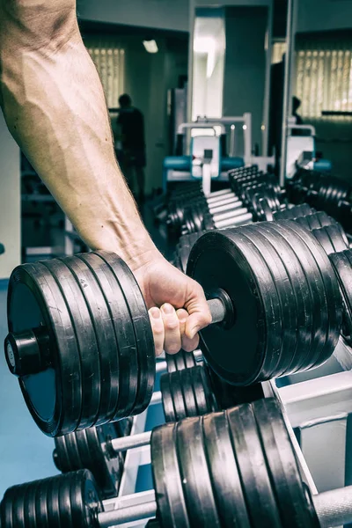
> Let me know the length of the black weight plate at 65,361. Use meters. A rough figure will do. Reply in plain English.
End to end, the black weight plate at 65,361 spans about 0.24 meters.
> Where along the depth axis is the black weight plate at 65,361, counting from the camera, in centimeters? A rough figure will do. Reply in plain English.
The distance from the camera to the black weight plate at 65,361 is 131 centimeters.
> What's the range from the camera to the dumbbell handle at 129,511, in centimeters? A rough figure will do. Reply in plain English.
Along the camera's viewing axis, the dumbbell handle at 129,511 is 140 centimeters out.
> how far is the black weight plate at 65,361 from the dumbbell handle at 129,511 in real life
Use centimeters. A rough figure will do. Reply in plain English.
The black weight plate at 65,361 lies at a distance from the dumbbell handle at 129,511 of about 26 centimeters.
